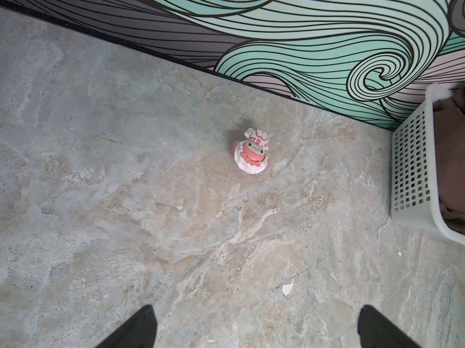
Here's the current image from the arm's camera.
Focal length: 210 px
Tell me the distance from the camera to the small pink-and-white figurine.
300 mm
